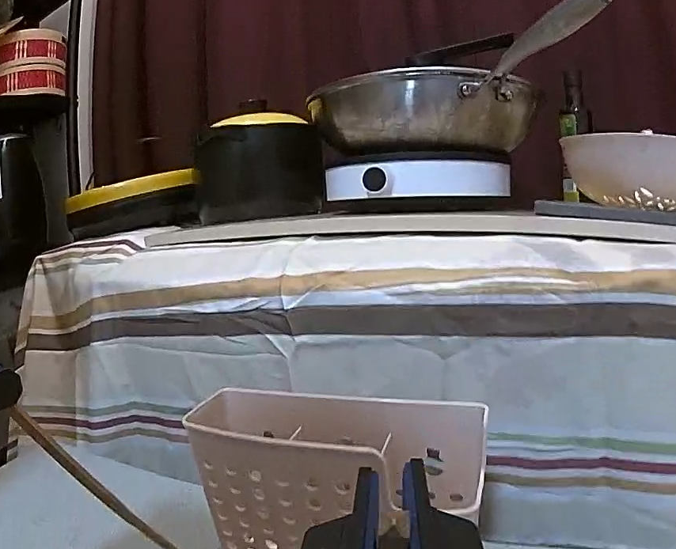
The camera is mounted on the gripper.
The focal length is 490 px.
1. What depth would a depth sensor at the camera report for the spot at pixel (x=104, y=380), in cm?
63.7 centimeters.
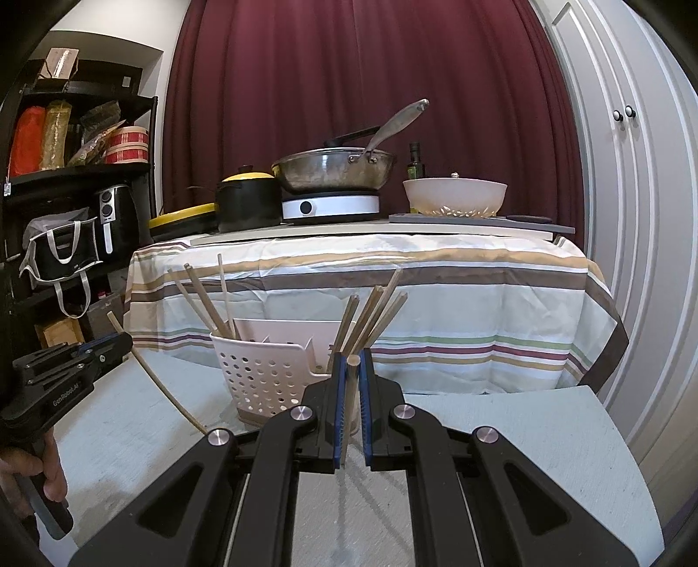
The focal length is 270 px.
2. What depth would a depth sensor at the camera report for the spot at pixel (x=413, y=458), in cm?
6.4 centimeters.
